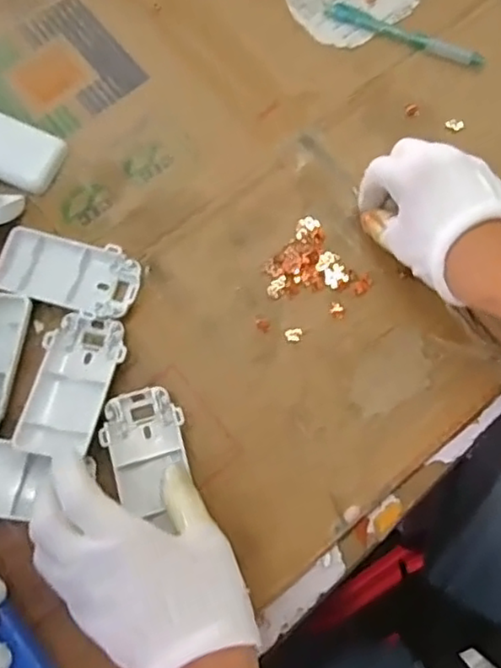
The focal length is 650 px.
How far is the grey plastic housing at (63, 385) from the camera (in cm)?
42.5
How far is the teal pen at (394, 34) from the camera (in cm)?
51.0
